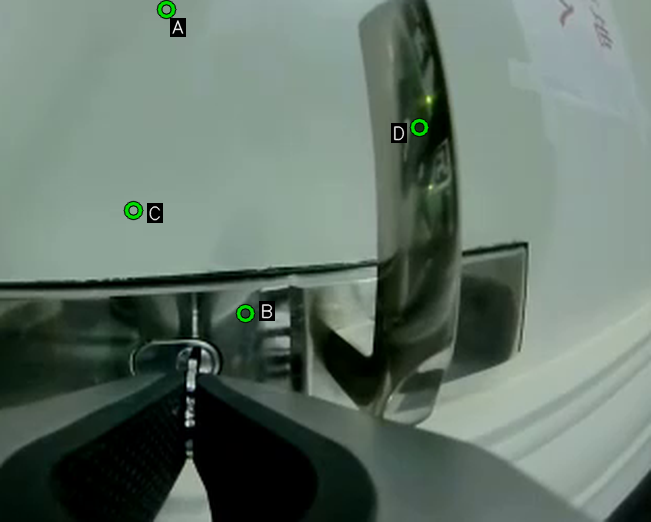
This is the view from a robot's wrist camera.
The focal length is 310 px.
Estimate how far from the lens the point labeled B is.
127 mm
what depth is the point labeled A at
107 mm
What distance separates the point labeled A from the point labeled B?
149 mm
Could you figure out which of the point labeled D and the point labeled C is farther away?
the point labeled C
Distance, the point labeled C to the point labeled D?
113 mm
